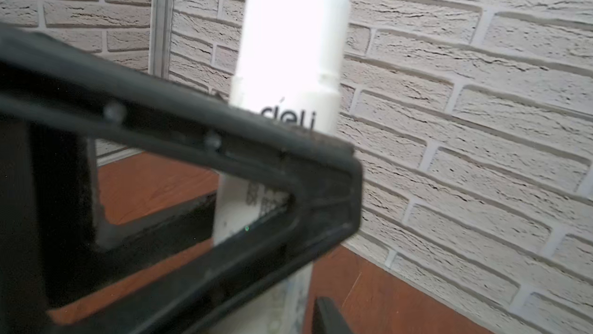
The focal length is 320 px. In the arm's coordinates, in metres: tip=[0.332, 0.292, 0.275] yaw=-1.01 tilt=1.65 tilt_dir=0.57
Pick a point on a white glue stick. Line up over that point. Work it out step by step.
White glue stick: pixel (286, 80)
Where the gripper would land: (249, 316)
Offset right in the image ≈ -0.001 m
Offset up in the image ≈ -0.005 m (measured parallel to the ground, though from here the point appears above the landing spot)
Image right, in the arm's axes = (cos(yaw), sin(yaw)) = (cos(-1.01), sin(-1.01)) = (0.532, -0.847)
Image up, in the arm's axes = (-sin(yaw), cos(yaw)) = (0.847, 0.532)
Move = offset right × image right + offset up × image up = -0.001 × (0.532, -0.847) + (-0.005) × (0.847, 0.532) = (-0.005, -0.002) m
Target = tip + move = (0.332, 0.292) + (-0.005, -0.002) = (0.327, 0.290) m
Length of the move = √((-0.005)² + (-0.002)²) = 0.005 m
Lined up before moving (within 0.02 m)? 0.005 < 0.02, so yes
